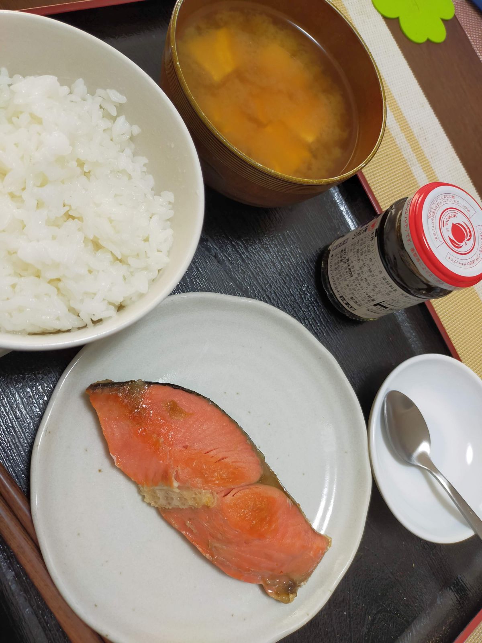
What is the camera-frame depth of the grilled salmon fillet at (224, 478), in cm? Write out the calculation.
Edges: (89, 385), (297, 593)
Real size across the view ≈ 16.4 cm
Apparent size = sqrt((297 - 89)^2 + (593 - 385)^2) = 294 px
Focal length ≈ 560 px
Distance = focal length * real size / apparent size = 560 * 16.4 / 294 = 31.2 cm
